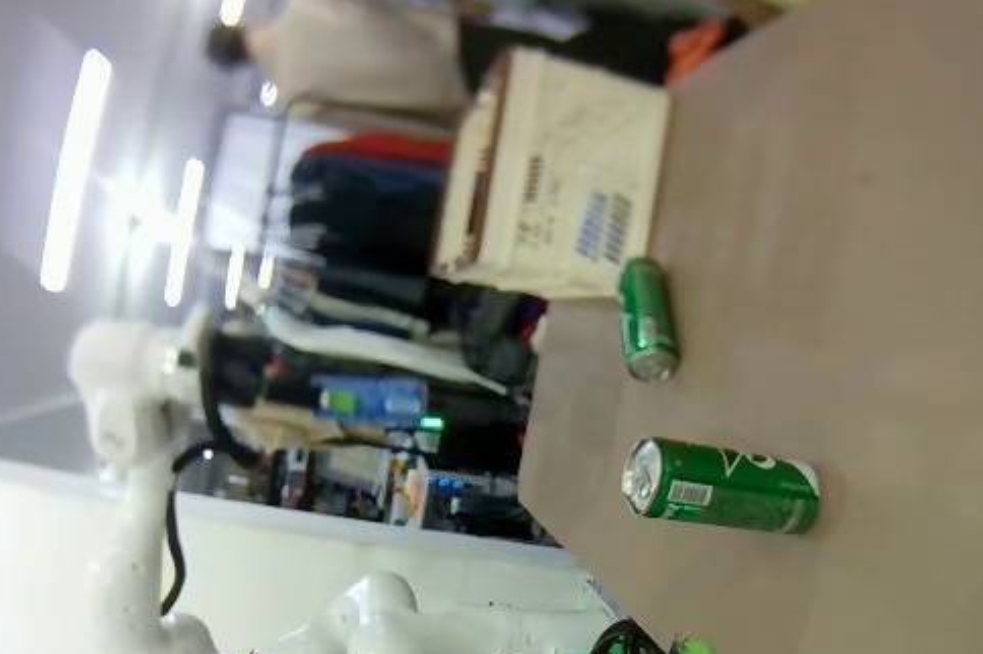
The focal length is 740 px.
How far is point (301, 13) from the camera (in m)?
2.242
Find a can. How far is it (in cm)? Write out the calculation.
Location: (673, 480)
Endpoints: (716, 523), (726, 449)
Apparent size = sqrt((726 - 716)**2 + (523 - 449)**2) = 75 px
Actual size ~ 4.8 cm
Distance from the camera = focal length * actual size / apparent size = 740 * 4.8 / 75 = 47.4 cm
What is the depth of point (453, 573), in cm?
189.4
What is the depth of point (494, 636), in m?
0.997
